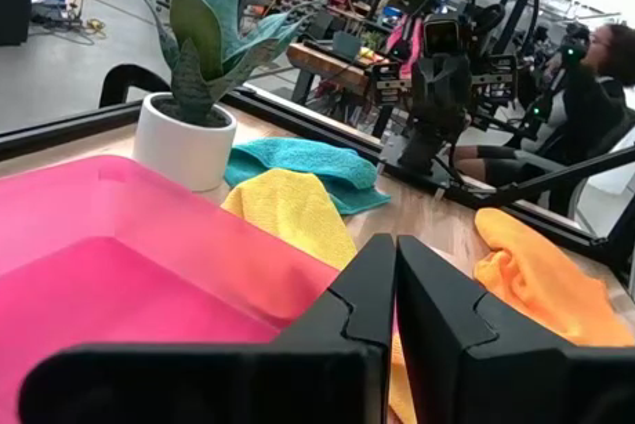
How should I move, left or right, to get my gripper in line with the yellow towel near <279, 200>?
Should be left.
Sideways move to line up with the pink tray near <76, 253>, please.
22.4 cm left to line up with the pink tray near <76, 253>.
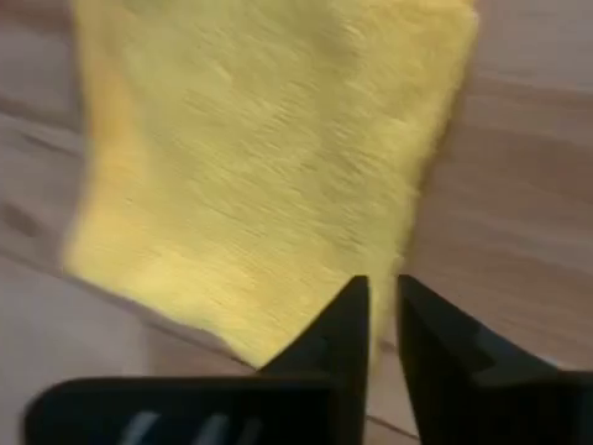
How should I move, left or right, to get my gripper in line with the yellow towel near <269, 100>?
Should be left.
